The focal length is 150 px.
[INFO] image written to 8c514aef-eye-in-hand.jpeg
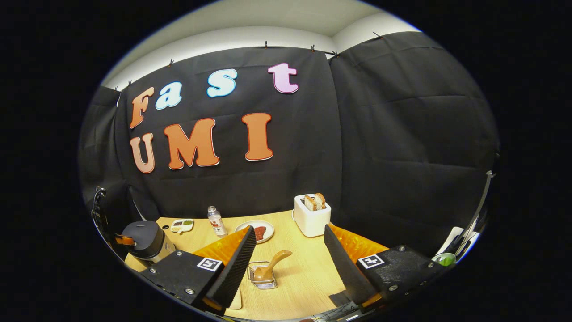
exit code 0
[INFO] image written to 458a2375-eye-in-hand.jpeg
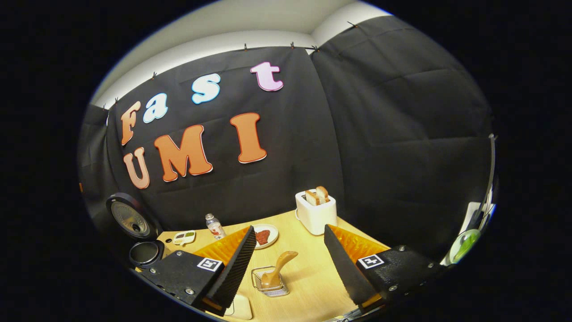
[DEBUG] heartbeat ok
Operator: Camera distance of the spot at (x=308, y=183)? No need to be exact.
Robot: The camera is 34 inches from the spot at (x=308, y=183).
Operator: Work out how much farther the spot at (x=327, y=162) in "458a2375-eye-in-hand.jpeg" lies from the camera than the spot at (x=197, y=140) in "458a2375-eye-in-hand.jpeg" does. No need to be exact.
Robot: Something like 10 inches.
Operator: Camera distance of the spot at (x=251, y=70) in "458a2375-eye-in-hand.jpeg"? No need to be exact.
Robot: Somewhere near 27 inches.
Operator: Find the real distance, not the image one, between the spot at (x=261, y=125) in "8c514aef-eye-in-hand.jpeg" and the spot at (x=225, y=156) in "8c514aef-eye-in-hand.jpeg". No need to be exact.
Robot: Roughly 11 inches in a straight line.
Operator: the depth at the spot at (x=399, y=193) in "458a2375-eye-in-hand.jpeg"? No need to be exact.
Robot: It's about 21 inches away.
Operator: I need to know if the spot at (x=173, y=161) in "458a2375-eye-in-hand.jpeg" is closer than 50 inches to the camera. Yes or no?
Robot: yes
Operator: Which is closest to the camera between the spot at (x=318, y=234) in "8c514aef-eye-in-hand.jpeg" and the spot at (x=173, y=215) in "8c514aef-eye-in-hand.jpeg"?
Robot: It's the spot at (x=318, y=234) in "8c514aef-eye-in-hand.jpeg".
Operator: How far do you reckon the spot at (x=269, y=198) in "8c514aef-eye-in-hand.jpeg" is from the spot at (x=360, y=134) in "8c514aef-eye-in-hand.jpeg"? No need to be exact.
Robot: Around 28 inches.
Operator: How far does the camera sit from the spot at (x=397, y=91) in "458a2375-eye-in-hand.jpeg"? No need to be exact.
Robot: Its depth is about 17 inches.
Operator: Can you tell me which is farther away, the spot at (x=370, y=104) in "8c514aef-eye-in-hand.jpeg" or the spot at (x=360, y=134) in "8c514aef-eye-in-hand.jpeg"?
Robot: The spot at (x=360, y=134) in "8c514aef-eye-in-hand.jpeg" is further away.
